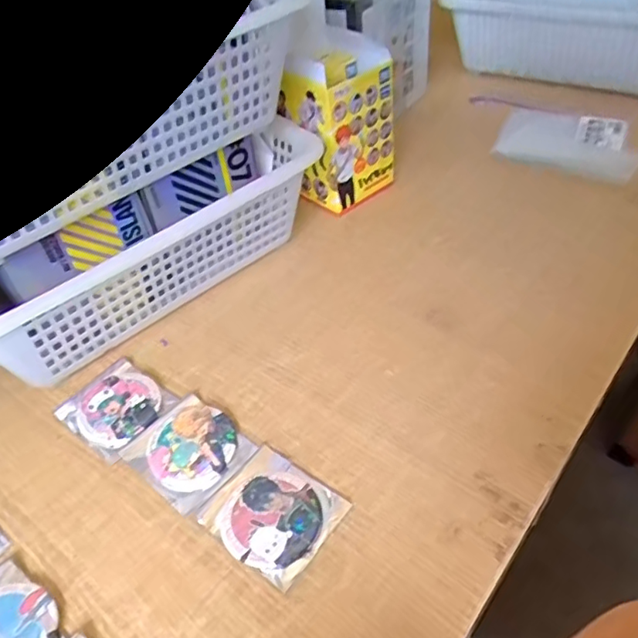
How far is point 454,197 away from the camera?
600mm

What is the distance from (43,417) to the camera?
1.465 ft

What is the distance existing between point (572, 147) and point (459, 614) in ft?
1.878

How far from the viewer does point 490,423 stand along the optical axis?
0.405 meters

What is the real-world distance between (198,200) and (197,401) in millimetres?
186

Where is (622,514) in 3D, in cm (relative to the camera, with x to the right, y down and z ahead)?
(61.4, 39.7, 114.7)

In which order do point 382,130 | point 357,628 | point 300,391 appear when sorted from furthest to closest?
point 382,130 > point 300,391 > point 357,628

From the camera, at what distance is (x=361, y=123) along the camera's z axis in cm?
56.3

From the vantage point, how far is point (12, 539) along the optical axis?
1.222 feet

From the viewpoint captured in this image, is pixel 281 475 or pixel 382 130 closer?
pixel 281 475

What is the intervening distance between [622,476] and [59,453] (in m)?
1.109

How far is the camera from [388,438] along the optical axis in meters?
0.406

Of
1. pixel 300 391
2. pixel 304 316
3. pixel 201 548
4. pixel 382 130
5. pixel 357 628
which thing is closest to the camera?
pixel 357 628

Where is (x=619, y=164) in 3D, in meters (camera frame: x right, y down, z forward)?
(0.335, -0.173, 0.632)

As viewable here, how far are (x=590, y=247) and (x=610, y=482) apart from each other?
0.828 m

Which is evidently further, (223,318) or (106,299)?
(223,318)

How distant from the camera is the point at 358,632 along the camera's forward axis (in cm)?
31.6

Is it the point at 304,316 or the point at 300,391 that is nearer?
the point at 300,391

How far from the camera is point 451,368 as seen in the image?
0.448m

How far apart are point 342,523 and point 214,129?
308 millimetres

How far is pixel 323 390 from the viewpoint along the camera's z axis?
0.440 meters

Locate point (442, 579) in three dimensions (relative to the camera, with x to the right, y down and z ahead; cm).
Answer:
(7.3, 15.3, 33.2)

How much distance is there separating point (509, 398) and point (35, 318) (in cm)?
34.8
